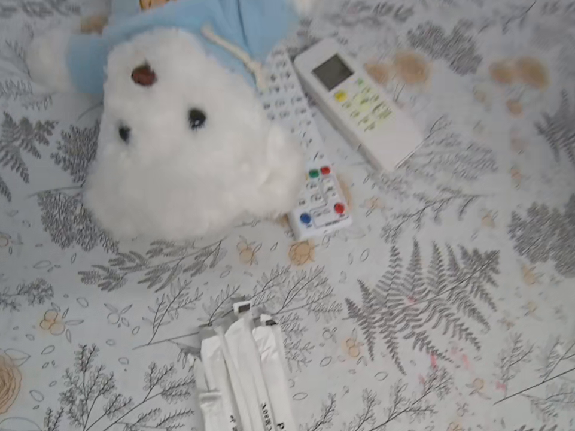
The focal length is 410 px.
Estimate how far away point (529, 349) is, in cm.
34.3
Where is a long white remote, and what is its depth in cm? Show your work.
Pixel: (355, 104)
Edge pixels: (304, 51), (406, 158)
Size in the image = √((406 − 304)² + (158 − 51)²) = 148 px
Real size ≈ 12.9 cm
Distance = focal length × real size / size in the image = 410 × 12.9 / 148 = 35.7 cm
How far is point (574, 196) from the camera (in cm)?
40.0
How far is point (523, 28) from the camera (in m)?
0.458
